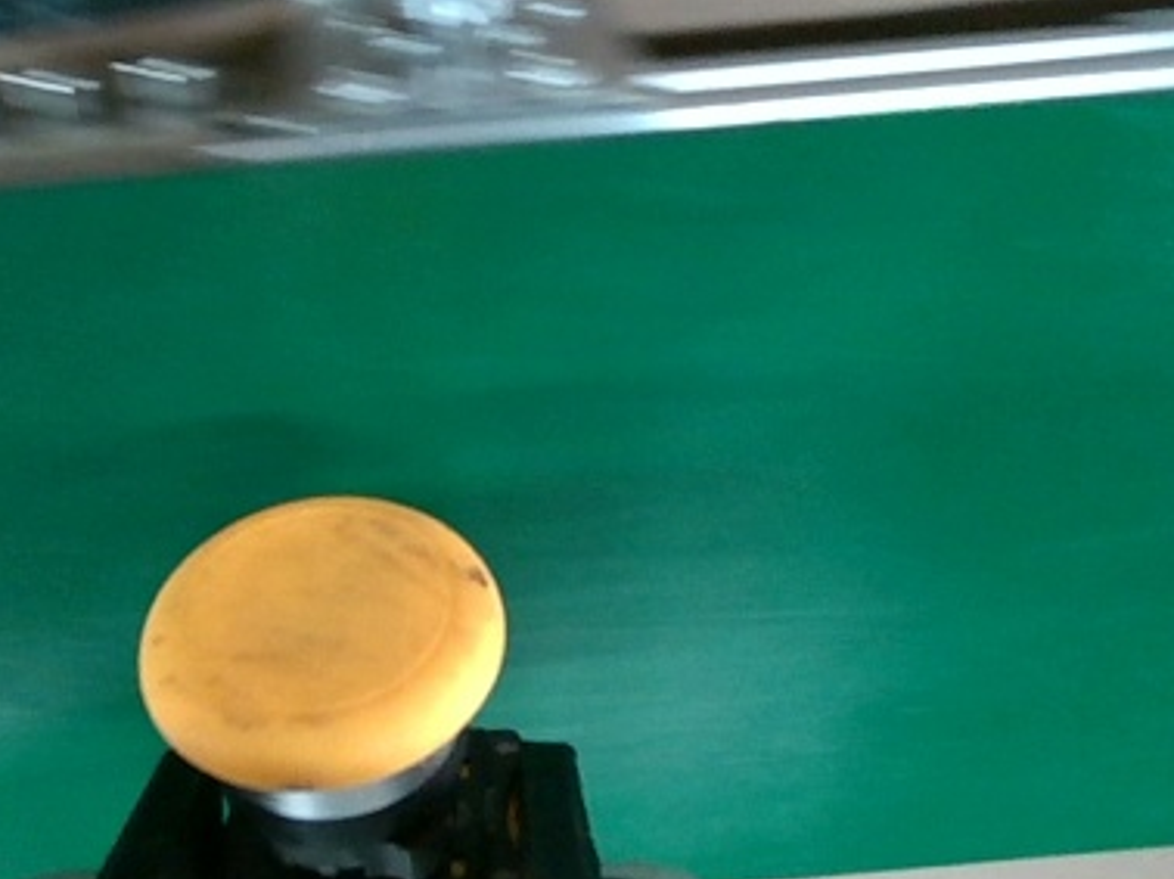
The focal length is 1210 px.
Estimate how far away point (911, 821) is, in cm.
21.3
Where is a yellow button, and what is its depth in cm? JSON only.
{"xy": [321, 647], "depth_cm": 12.5}
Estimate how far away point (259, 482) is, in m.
0.178
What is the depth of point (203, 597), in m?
0.132
